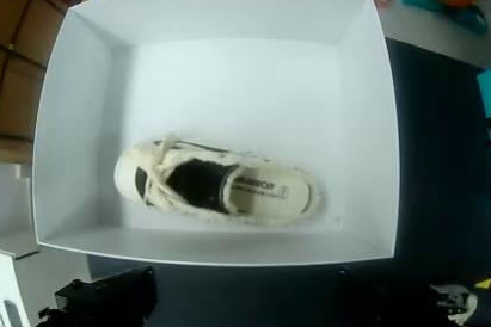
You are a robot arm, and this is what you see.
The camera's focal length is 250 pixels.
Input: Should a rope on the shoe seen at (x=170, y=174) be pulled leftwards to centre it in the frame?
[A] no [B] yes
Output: [A] no
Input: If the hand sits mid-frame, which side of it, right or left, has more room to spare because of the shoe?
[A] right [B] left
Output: [A] right
